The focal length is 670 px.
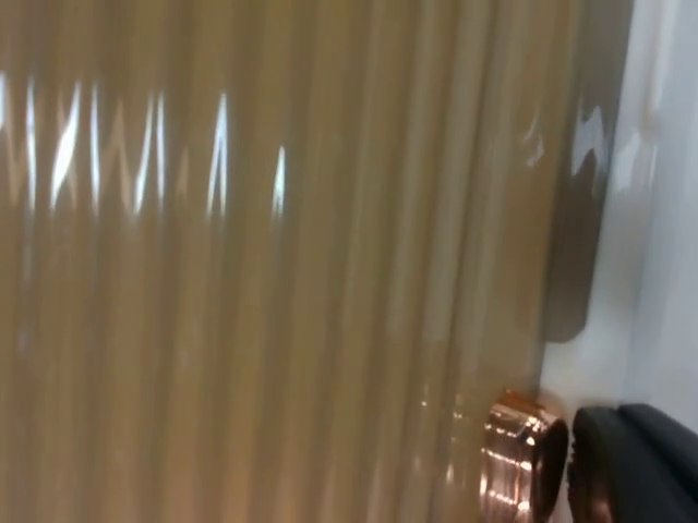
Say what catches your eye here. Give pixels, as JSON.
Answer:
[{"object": "copper-coloured ring", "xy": [524, 463]}]

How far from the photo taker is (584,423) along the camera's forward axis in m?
0.113

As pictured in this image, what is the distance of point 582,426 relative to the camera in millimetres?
113

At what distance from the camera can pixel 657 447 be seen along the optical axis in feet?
0.331

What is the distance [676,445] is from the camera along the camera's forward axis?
0.101 meters
